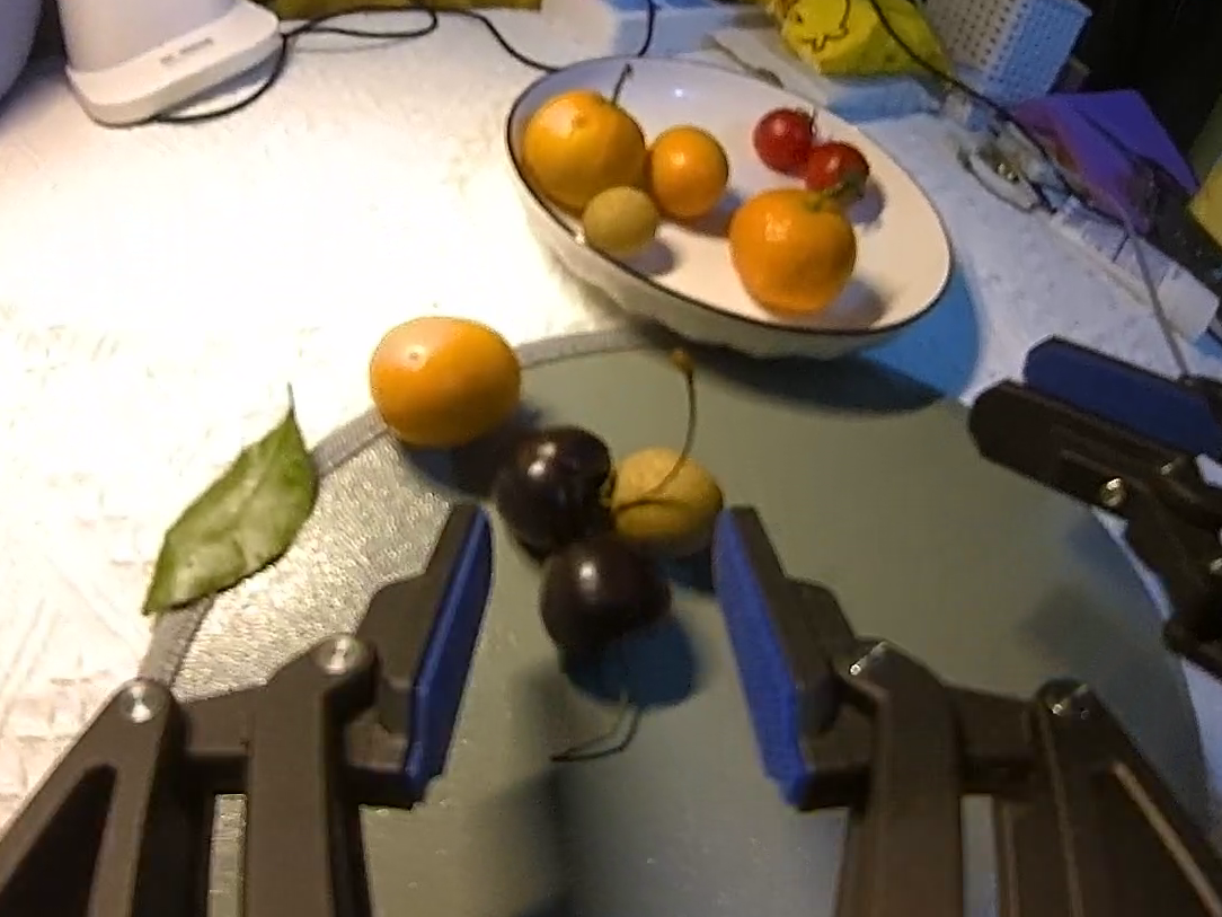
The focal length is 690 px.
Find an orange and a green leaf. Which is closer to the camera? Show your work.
Orange: at (793, 245), depth ≈ 21.2 cm
Green leaf: at (236, 530), depth ≈ 14.3 cm
Depths: 14.3 < 21.2
Closer to the camera: green leaf
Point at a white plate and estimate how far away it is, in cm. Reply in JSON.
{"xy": [692, 306], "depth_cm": 19.1}
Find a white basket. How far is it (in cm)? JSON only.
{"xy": [1011, 31], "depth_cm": 38.9}
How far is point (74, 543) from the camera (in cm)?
12.9
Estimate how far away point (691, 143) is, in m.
0.24
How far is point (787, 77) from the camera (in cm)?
35.8
